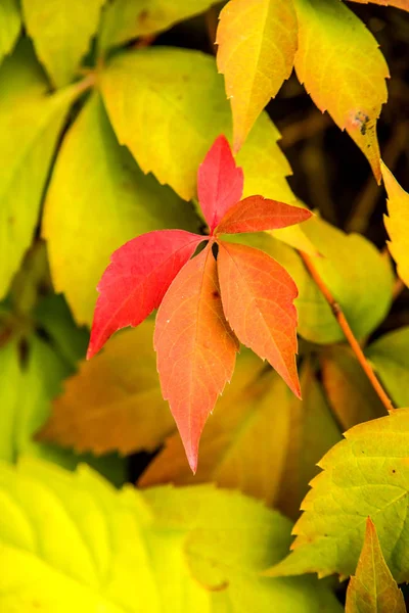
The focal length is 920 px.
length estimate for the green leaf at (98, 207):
6.8 cm.
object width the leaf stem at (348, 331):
0.2 cm.
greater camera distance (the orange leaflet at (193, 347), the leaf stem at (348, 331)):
The leaf stem.
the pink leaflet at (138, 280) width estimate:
1.6 cm.
